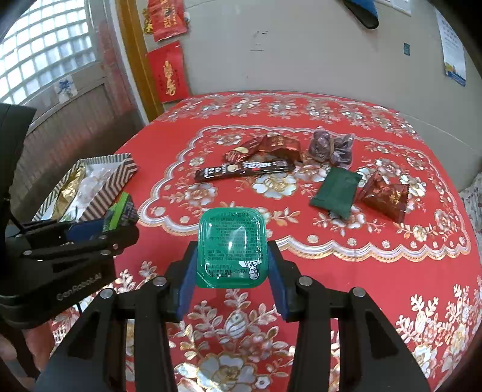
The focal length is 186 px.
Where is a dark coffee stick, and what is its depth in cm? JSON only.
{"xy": [244, 170], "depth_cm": 26.4}
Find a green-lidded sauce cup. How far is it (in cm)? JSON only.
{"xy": [232, 249], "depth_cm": 10.9}
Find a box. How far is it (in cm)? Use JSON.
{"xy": [120, 178], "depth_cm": 28.4}
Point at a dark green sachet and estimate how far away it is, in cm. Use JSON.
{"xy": [336, 191], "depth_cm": 21.1}
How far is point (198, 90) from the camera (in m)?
0.649
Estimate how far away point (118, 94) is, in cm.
55.3
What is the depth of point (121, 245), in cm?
13.0
